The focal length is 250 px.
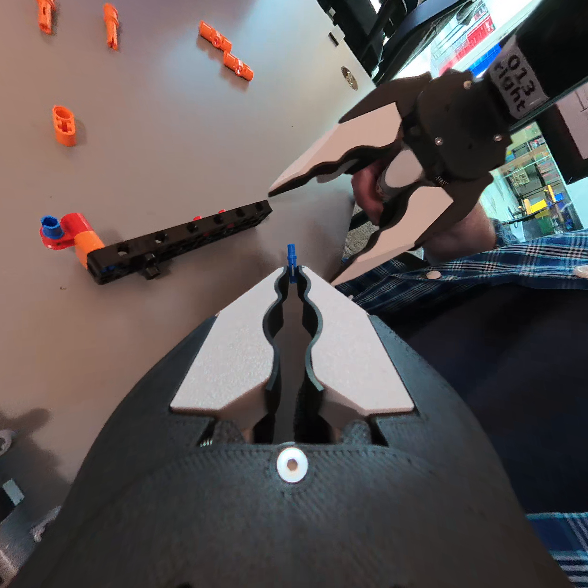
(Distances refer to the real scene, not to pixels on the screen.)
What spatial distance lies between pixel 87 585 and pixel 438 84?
257 mm

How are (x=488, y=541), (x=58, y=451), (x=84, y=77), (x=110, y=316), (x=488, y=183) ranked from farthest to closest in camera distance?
(x=488, y=183) → (x=84, y=77) → (x=110, y=316) → (x=58, y=451) → (x=488, y=541)

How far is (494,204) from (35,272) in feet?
15.154

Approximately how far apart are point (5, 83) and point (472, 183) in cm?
26.4

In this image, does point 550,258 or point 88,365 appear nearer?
point 88,365

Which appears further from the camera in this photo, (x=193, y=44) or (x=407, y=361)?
(x=193, y=44)

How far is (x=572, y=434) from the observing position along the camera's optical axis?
125mm

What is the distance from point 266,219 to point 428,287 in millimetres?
153

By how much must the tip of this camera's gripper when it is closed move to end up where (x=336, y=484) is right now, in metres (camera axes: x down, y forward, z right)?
(0.051, -0.105, 0.008)

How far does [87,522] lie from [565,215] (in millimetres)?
3775

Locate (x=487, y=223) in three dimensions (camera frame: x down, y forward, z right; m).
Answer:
(-0.069, 0.242, 0.189)

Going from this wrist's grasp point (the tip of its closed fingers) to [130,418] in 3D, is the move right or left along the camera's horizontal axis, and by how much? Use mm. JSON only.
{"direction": "left", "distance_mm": 41}

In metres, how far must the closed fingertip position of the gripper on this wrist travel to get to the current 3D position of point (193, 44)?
0.195

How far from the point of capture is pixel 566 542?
0.336 feet

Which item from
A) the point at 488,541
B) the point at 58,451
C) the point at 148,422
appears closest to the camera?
the point at 488,541

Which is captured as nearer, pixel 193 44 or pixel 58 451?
pixel 58 451

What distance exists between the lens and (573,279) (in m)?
0.166

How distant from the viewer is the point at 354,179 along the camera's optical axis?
21.9cm

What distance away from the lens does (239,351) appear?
0.080 m

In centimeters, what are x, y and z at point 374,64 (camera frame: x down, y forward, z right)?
(-139.2, 149.6, 48.9)

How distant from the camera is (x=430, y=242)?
264mm

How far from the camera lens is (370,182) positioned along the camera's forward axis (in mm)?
209

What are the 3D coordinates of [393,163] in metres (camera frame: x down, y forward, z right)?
(-0.097, 0.184, 0.075)

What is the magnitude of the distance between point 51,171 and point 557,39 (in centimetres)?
24.4

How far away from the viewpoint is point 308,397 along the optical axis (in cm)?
7.7

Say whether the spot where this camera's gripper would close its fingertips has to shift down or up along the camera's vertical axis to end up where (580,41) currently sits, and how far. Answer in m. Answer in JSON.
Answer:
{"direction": "up", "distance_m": 0.095}

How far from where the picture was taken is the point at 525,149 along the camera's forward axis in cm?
348.2
